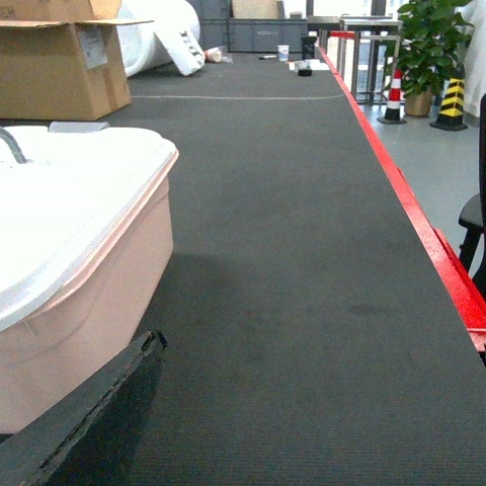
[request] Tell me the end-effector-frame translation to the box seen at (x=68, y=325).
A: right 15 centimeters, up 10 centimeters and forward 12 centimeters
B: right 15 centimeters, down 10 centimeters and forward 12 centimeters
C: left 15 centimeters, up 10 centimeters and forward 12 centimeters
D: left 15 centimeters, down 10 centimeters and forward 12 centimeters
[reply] D
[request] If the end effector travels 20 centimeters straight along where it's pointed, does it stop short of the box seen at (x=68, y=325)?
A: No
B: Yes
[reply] A
